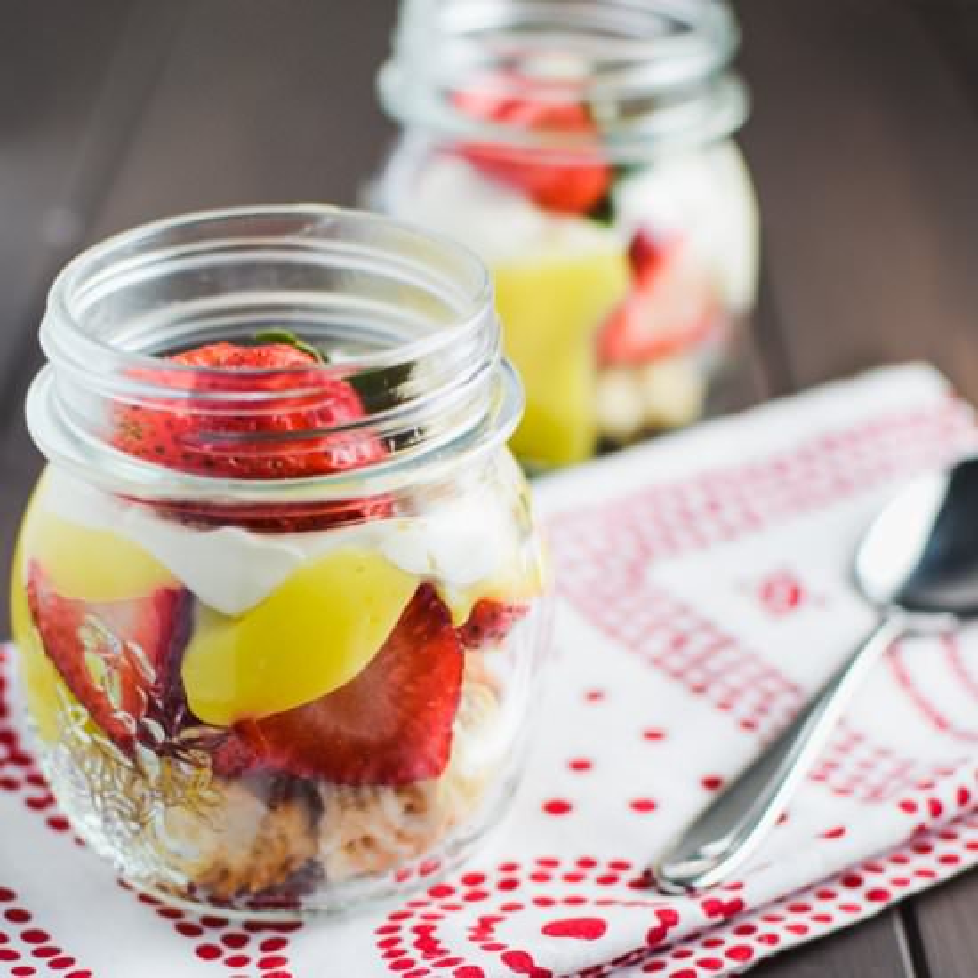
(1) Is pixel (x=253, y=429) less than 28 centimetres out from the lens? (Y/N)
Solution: N
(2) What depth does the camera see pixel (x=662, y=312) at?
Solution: 60.6 centimetres
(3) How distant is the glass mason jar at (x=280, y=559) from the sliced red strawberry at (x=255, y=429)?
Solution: 1.9 centimetres
